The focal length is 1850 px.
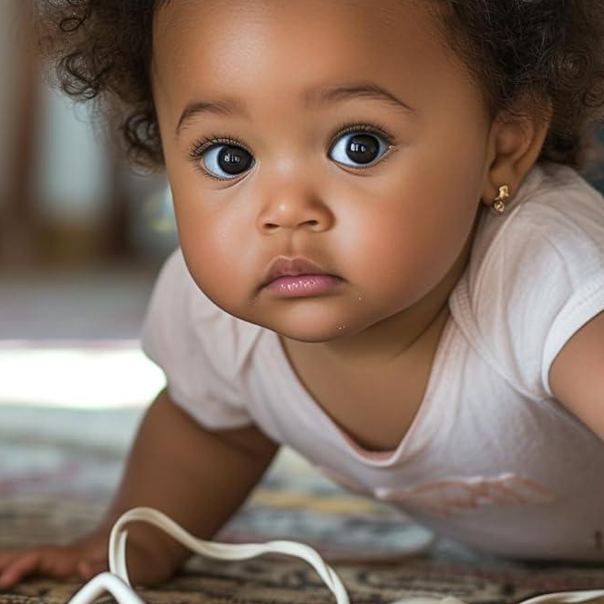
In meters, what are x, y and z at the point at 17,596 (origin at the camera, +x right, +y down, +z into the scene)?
(-0.12, 0.12, 0.77)

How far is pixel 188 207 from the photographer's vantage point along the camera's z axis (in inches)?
28.4

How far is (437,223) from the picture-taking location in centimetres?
71

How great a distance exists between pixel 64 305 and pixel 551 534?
57.9 inches

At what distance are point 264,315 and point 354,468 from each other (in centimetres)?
15

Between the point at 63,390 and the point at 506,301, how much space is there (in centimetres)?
84

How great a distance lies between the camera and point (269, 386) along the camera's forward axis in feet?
2.72

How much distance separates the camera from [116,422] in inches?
53.5

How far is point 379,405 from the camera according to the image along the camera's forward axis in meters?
0.80

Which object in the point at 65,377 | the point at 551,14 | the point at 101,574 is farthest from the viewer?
the point at 65,377

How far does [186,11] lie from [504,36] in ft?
0.42

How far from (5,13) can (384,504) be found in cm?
237

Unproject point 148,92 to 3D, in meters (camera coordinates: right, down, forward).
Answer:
(-0.07, -0.09, 0.82)

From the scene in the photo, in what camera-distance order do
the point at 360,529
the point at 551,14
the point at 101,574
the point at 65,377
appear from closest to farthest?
the point at 101,574
the point at 551,14
the point at 360,529
the point at 65,377

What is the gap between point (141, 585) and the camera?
80cm

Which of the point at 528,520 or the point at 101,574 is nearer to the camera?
the point at 101,574

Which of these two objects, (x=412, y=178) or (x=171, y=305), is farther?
(x=171, y=305)

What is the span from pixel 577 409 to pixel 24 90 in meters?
2.27

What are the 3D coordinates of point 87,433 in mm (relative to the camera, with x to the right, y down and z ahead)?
(-150, 92, 1305)

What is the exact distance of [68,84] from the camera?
856 mm

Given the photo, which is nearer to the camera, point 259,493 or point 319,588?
point 319,588

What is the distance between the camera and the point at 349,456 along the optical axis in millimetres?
826

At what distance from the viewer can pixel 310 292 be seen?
70 centimetres
